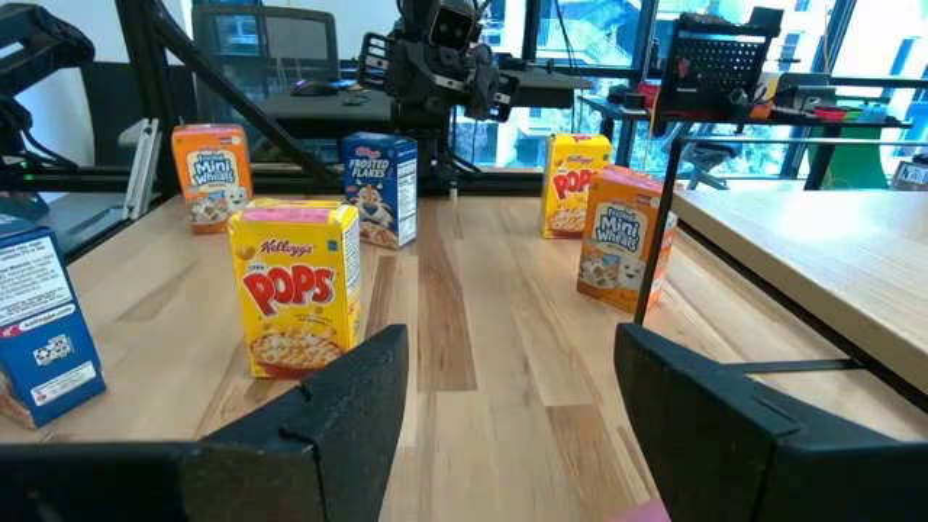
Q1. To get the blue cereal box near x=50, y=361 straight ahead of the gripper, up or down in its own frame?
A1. down

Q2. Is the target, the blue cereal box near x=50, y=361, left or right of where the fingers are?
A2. left

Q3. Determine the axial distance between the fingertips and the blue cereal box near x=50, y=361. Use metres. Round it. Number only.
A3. 0.15

